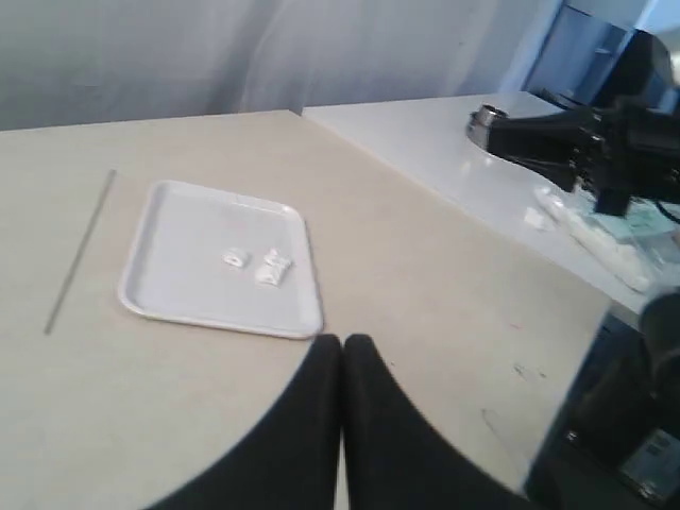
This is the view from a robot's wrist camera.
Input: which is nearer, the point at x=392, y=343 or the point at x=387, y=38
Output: the point at x=392, y=343
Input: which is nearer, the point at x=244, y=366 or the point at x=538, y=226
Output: the point at x=244, y=366
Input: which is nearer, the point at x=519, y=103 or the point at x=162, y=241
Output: the point at x=162, y=241
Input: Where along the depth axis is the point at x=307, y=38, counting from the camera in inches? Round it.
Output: about 43 inches
